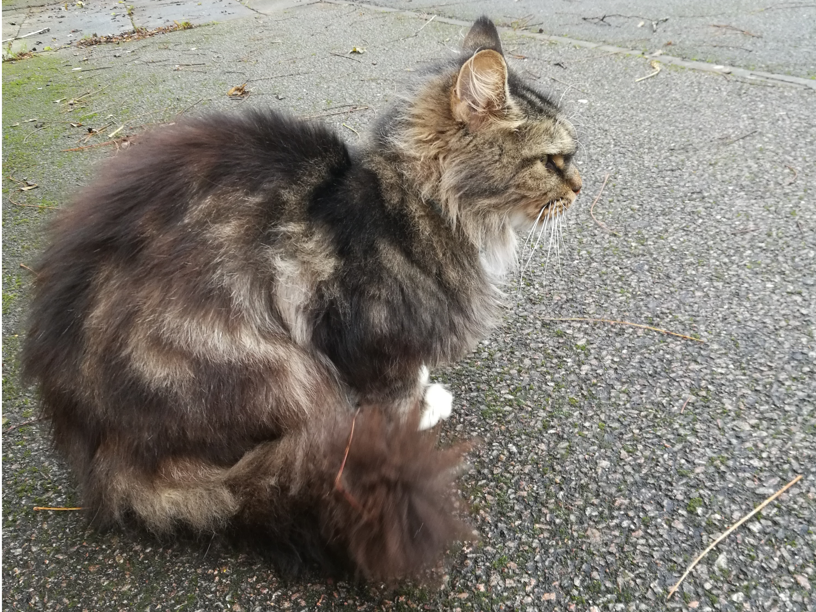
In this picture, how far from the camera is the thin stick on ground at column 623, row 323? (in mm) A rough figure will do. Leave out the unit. 457
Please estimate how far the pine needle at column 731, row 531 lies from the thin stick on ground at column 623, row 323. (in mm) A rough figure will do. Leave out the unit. 155
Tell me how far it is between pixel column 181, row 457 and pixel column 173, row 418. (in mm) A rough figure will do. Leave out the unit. 20
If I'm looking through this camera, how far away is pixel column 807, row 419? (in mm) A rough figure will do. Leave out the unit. 379
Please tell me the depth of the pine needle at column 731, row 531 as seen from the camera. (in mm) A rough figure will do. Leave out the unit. 333
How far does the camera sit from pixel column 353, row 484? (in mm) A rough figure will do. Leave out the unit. 290
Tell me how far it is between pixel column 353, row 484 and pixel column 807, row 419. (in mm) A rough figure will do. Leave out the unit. 244
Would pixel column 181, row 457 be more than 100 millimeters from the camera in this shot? Yes
